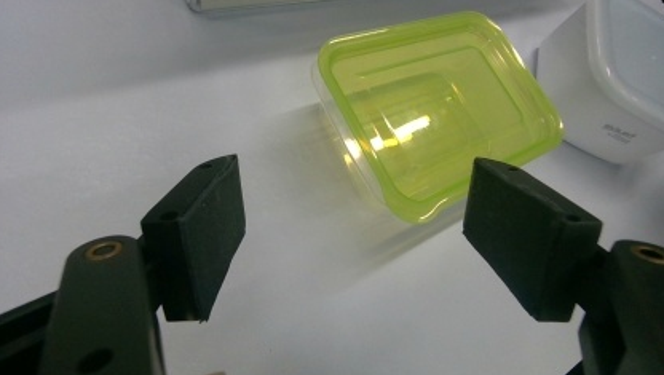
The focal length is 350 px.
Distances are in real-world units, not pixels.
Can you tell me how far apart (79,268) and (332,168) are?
16.4cm

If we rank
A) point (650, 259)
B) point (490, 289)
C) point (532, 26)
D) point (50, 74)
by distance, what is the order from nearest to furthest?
point (650, 259) < point (50, 74) < point (490, 289) < point (532, 26)

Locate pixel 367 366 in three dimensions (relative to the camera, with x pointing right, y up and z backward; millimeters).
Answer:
(19, -95, -184)

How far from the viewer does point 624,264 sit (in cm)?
6.5

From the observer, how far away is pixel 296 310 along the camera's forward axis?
0.182 meters

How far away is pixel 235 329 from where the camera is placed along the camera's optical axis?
170 mm

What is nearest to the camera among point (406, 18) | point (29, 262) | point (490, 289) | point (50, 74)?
point (29, 262)

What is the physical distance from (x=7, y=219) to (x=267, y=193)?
0.119 meters

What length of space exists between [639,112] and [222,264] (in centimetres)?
29.6

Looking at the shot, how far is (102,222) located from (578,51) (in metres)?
0.338

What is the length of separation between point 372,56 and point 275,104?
68 millimetres

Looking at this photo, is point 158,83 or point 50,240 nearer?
point 50,240

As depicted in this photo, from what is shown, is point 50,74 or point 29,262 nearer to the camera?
point 29,262

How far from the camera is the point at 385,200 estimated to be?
0.168 meters

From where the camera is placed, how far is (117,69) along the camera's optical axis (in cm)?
19.7

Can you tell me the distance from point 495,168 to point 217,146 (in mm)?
155

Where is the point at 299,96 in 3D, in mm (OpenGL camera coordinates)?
(-22, 60, -230)

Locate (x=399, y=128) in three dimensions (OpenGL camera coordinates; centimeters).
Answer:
(4.8, 4.2, -24.5)

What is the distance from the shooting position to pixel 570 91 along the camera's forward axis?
0.262 metres

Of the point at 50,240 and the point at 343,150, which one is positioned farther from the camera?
the point at 343,150

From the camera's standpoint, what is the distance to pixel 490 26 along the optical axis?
23.8 cm

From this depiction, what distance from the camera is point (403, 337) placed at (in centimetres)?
19.5

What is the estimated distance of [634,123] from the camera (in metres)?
0.251
